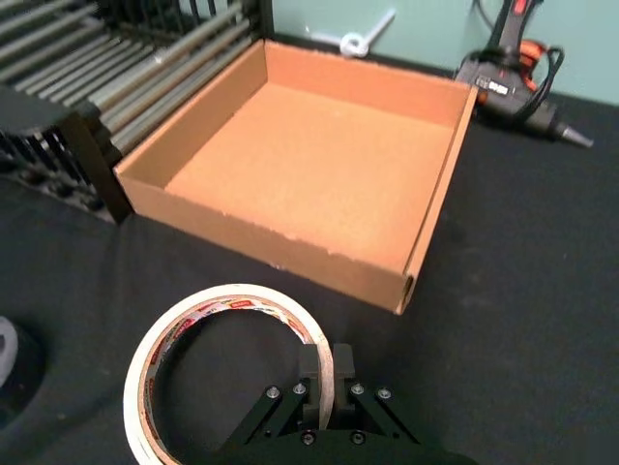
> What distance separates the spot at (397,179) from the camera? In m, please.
0.289 meters
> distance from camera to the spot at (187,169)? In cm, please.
30.0 centimeters
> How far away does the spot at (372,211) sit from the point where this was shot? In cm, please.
26.9 centimeters
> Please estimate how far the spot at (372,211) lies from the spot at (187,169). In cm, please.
14.9 centimeters
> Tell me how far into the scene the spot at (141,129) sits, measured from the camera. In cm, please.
25.8 centimeters
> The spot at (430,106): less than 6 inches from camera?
no
